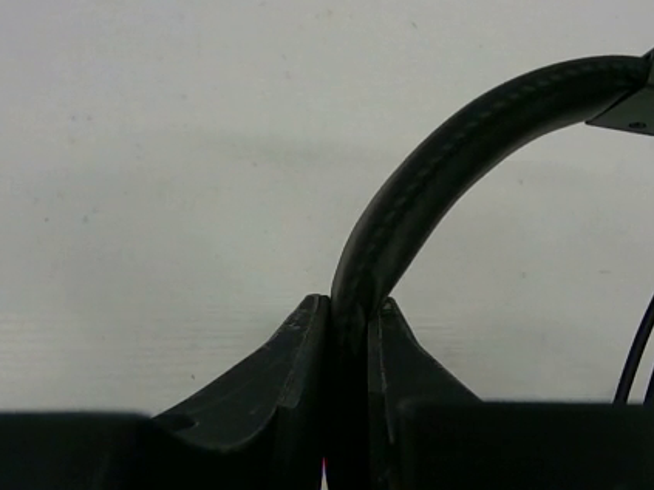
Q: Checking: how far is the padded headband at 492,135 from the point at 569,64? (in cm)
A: 3.0 cm.
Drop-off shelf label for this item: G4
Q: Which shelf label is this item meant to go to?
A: G4
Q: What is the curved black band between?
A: the two gripper fingers
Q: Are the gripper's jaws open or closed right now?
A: closed on something
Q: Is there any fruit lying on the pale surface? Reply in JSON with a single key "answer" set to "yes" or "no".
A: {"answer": "no"}
